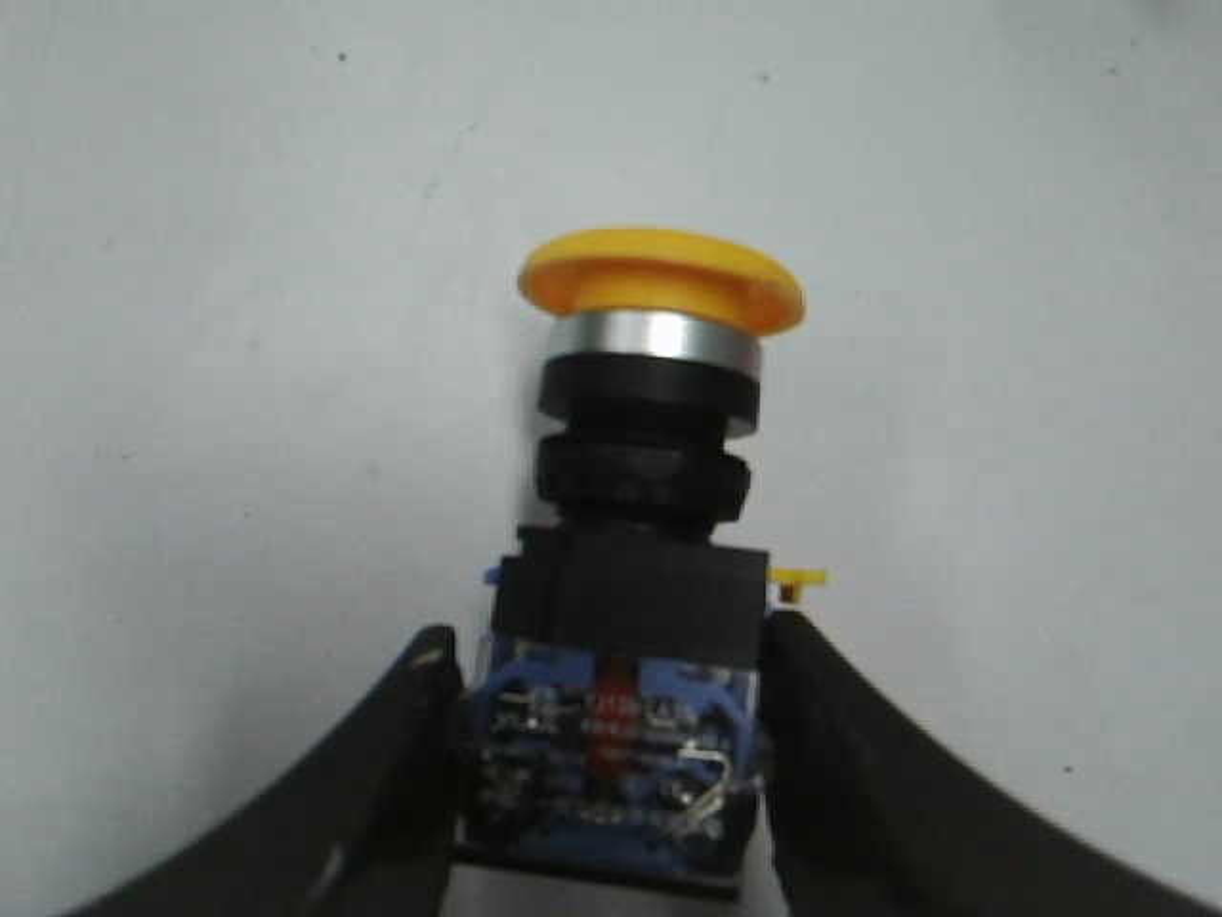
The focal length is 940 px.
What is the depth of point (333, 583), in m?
0.15
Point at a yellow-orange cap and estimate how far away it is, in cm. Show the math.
Position in the image: (711, 277)
Endpoints: (525, 264), (800, 291)
Size in the image = √((800 − 525)² + (291 − 264)²) = 276 px
Physical size ≈ 3.4 cm
Depth = focal length × physical size ÷ size in the image = 940 × 3.4 ÷ 276 = 11.6 cm
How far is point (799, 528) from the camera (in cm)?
16.7
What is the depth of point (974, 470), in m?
0.17
